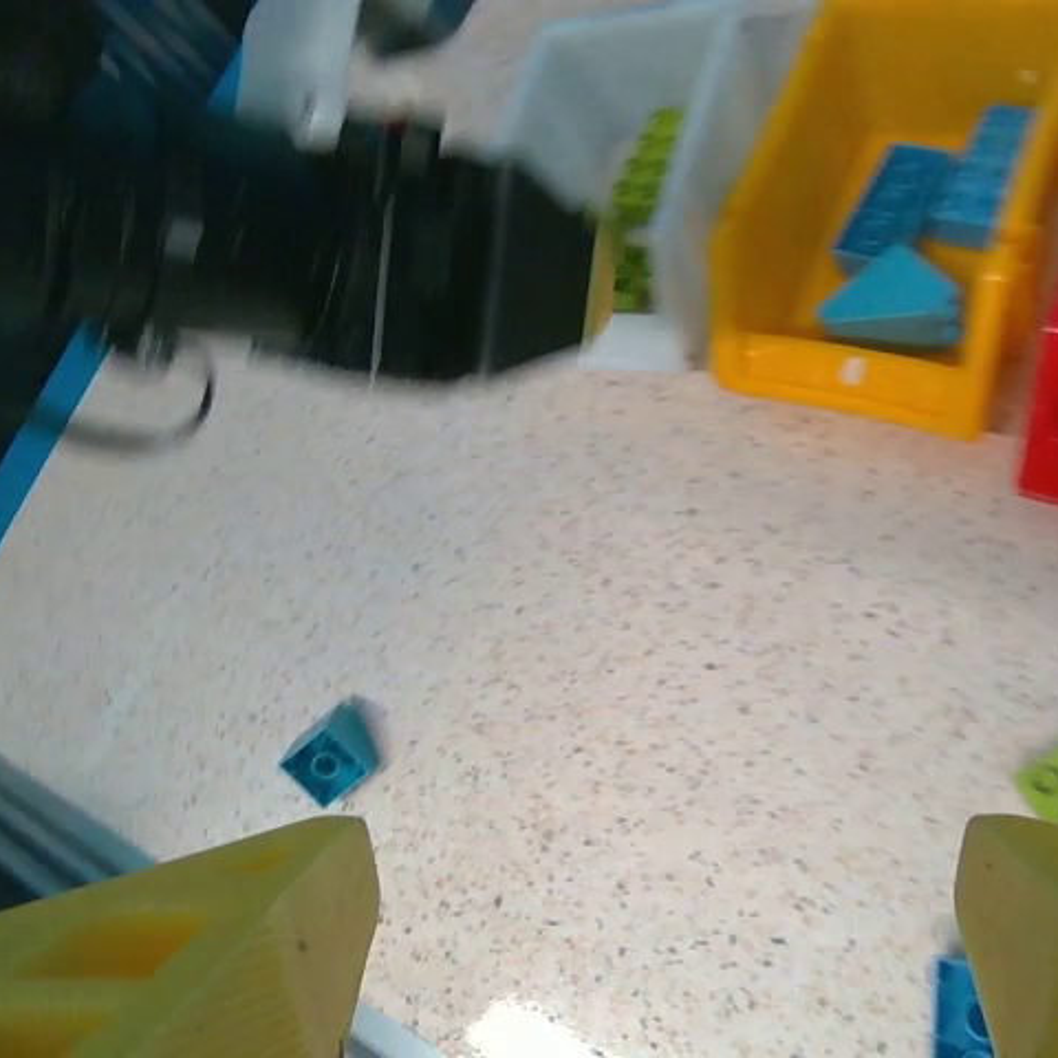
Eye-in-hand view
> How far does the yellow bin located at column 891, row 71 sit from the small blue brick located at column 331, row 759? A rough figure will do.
16 in
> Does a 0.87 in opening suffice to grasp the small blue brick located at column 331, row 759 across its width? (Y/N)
N
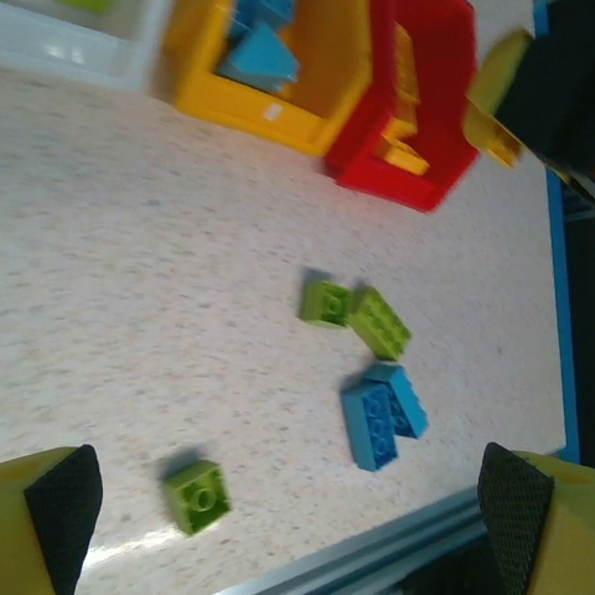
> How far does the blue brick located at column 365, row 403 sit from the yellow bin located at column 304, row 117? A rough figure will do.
9 in
